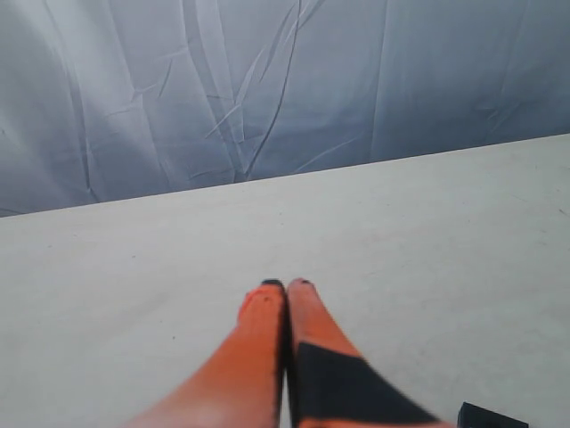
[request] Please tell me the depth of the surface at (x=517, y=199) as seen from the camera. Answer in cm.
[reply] Approx. 67.0 centimeters.
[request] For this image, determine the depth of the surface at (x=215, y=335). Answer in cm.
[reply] Approx. 47.6 centimeters.
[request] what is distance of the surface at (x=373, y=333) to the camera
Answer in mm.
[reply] Approx. 479 millimeters.
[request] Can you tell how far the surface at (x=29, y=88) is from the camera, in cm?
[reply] Approx. 66.0 centimeters.
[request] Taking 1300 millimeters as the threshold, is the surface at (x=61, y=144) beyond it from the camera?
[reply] No.
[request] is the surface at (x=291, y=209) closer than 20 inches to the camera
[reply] No.
